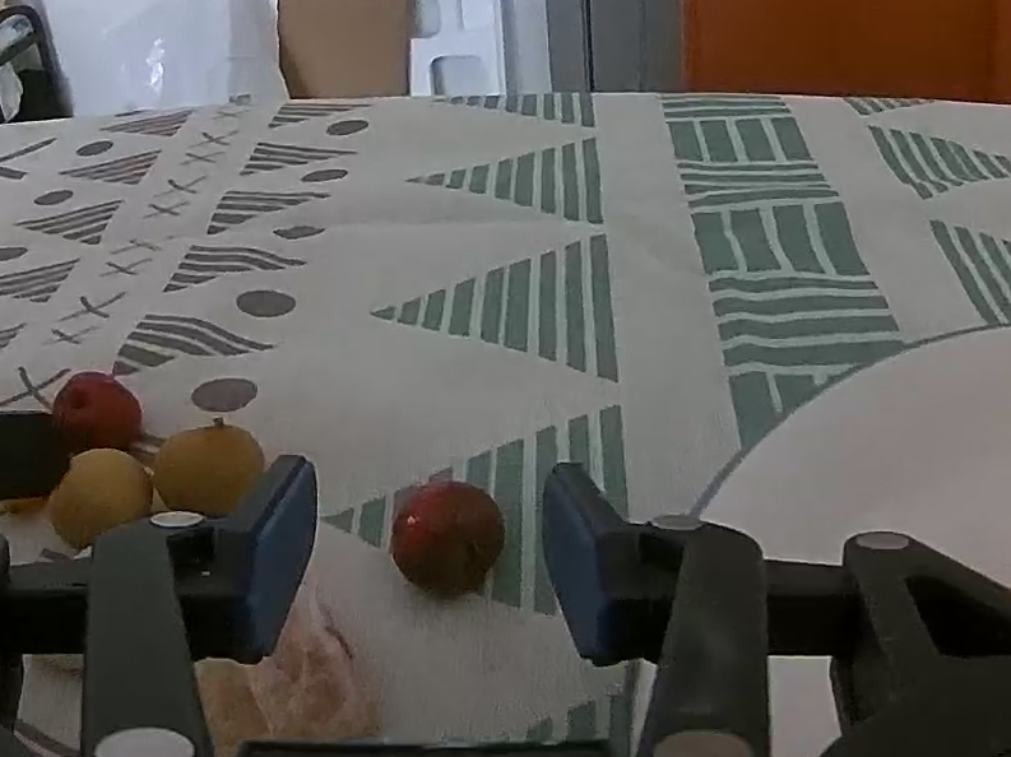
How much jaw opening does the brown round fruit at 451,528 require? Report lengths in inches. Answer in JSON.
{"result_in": 0.9}
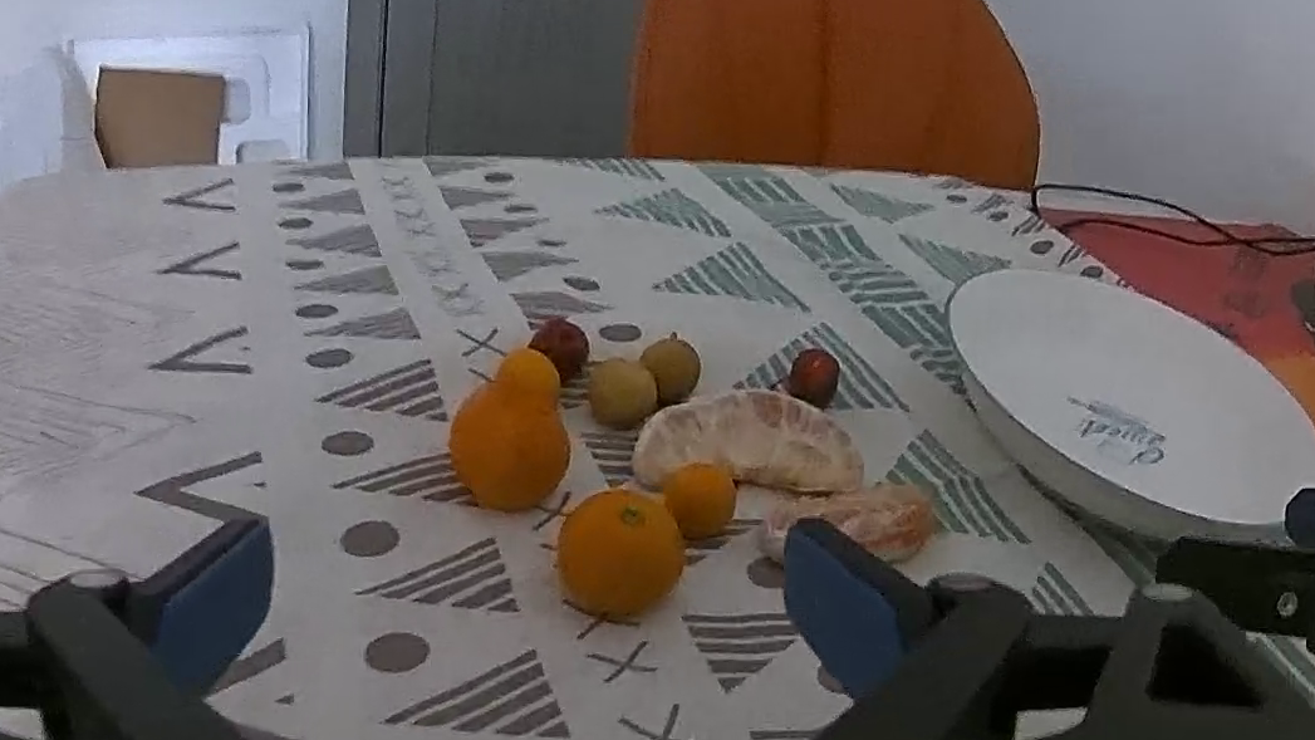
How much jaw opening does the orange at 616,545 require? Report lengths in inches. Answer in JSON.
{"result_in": 1.5}
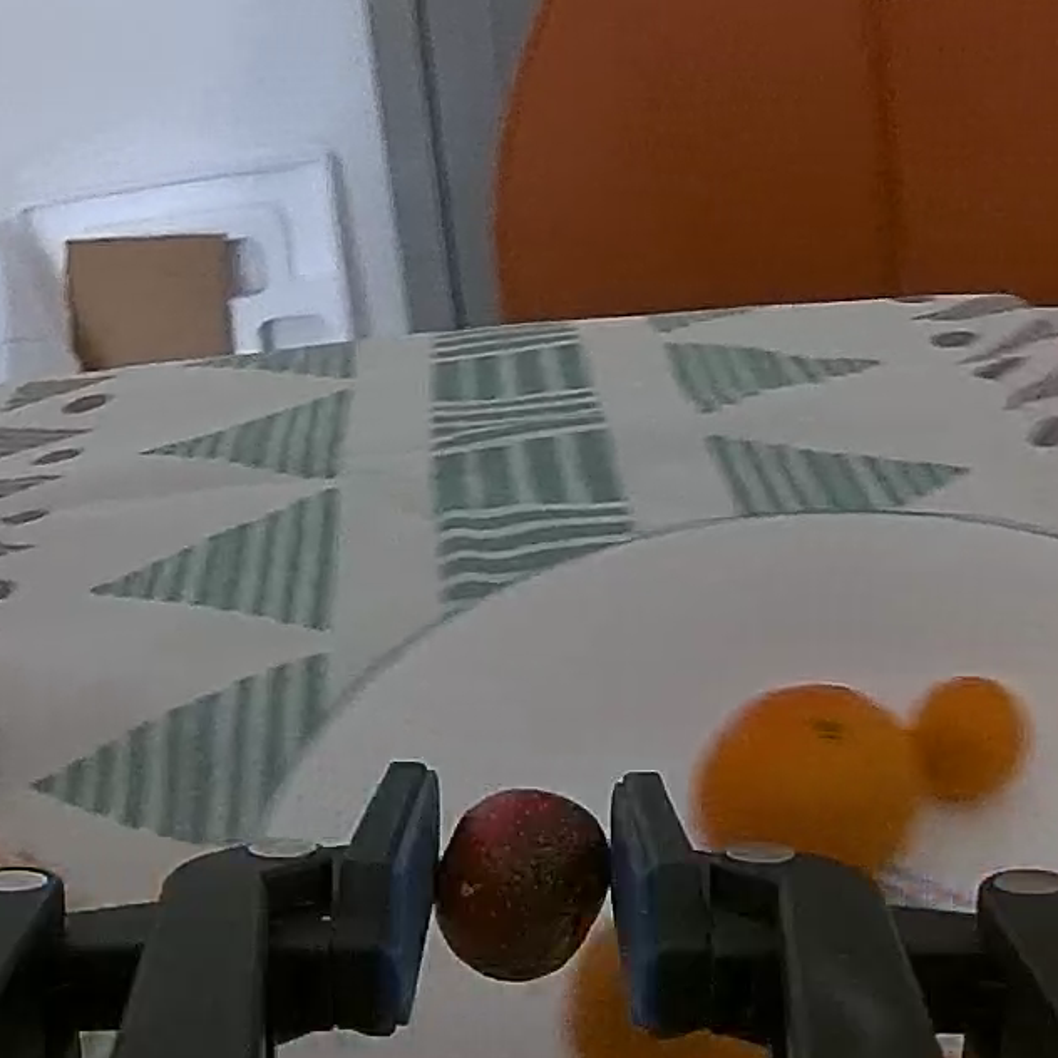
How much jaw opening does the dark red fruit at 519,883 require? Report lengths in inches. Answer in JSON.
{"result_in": 0.6}
